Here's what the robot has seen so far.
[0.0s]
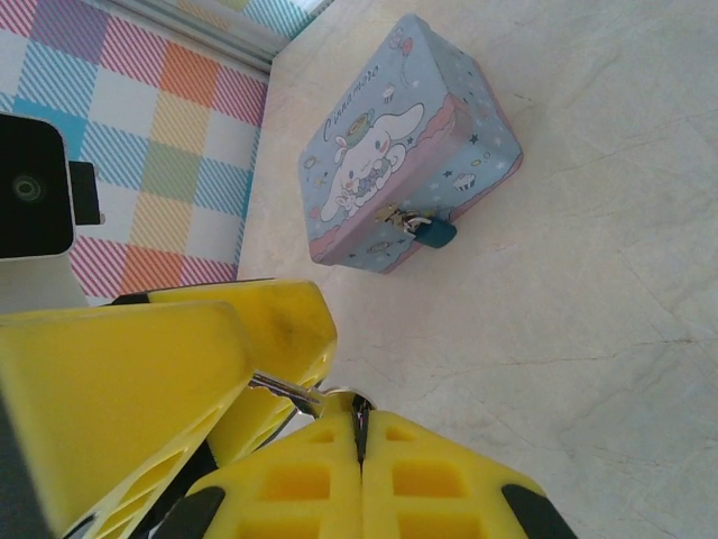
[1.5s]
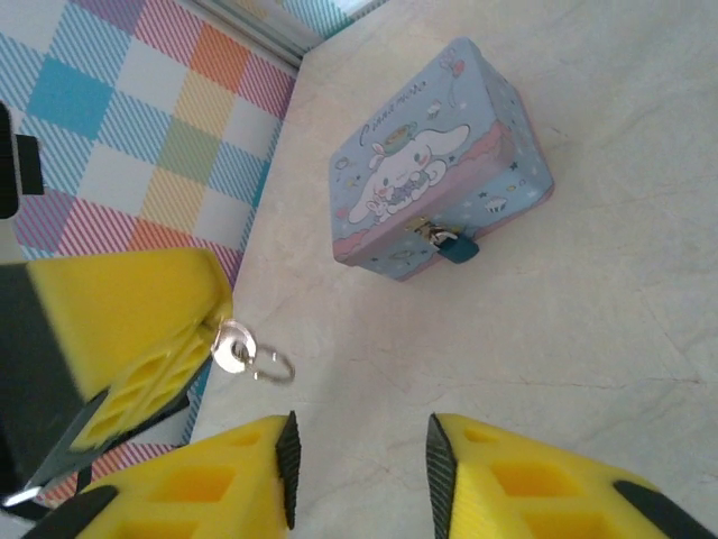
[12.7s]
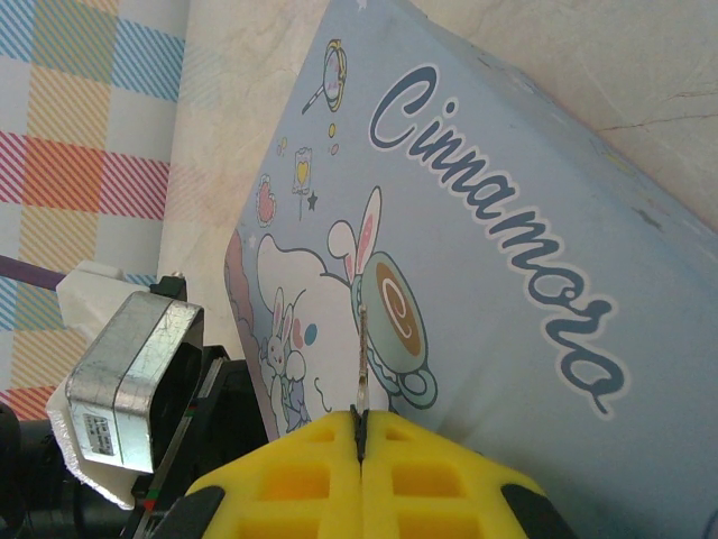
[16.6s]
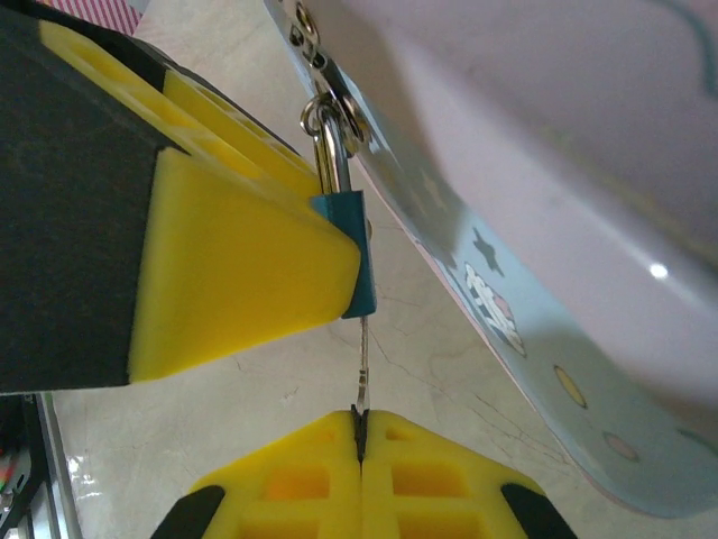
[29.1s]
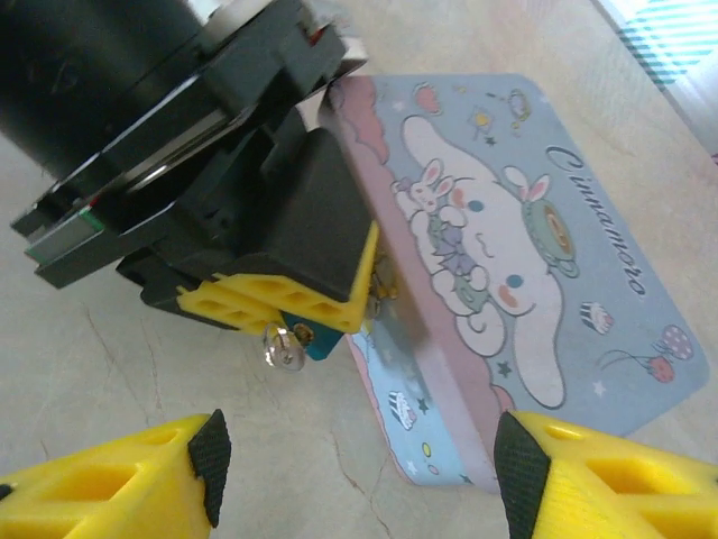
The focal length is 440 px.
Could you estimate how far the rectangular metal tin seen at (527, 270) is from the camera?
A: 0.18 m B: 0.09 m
A
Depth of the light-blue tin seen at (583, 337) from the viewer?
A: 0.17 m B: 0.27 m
A
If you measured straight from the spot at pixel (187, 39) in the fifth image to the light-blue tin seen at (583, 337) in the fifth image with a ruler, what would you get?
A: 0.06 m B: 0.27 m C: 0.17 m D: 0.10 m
C
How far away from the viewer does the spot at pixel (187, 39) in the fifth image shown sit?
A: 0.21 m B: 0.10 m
B
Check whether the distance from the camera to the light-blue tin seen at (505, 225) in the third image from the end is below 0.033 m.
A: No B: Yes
A
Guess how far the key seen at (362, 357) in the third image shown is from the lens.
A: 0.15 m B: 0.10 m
B
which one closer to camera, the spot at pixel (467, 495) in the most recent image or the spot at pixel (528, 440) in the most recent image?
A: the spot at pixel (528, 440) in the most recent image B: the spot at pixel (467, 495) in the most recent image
A
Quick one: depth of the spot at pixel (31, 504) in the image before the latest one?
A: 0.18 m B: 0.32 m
B
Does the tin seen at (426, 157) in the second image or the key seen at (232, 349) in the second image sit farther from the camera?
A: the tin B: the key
A
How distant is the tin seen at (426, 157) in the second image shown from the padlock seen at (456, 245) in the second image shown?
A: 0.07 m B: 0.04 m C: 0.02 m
A
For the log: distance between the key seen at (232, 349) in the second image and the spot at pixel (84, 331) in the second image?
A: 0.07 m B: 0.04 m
B
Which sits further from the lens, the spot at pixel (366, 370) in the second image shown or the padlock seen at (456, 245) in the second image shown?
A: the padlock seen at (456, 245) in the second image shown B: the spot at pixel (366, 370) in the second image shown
B
